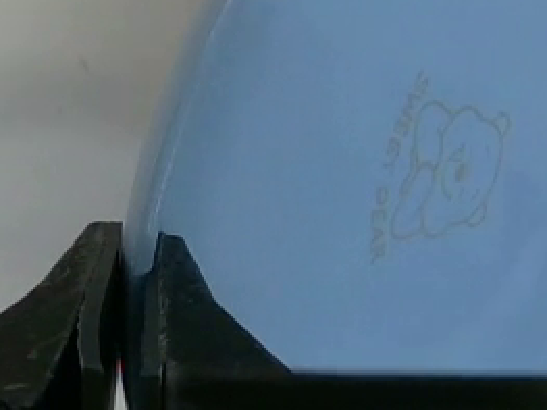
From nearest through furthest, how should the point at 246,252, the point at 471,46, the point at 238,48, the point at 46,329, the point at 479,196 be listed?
1. the point at 46,329
2. the point at 238,48
3. the point at 246,252
4. the point at 471,46
5. the point at 479,196

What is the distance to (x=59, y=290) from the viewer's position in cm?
10.6

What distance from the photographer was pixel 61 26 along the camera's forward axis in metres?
0.326

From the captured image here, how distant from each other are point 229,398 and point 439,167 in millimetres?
170

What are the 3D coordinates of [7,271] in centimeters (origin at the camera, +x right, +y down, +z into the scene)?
(-10.9, 2.7, 32.6)

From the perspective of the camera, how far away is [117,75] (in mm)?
344

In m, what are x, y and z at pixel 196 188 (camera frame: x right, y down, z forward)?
(-0.014, -0.003, 0.151)

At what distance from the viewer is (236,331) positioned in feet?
0.312

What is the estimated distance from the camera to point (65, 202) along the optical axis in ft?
1.107

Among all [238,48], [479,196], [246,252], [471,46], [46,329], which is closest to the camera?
[46,329]

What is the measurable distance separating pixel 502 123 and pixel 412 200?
32mm

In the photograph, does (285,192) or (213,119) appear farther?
(285,192)

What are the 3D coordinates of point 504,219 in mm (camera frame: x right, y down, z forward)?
(59, 3, 222)

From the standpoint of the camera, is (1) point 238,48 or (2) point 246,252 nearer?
(1) point 238,48

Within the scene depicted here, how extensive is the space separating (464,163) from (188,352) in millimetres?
131

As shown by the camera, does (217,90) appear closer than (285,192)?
Yes

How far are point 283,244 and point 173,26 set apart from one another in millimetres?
209

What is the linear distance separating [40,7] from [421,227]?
0.194m

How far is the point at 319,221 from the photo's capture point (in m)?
0.178

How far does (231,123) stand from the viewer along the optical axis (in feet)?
0.500

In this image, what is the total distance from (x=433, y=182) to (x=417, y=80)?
0.092 ft

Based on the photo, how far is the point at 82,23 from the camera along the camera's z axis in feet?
1.085

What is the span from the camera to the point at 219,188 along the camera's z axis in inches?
6.12
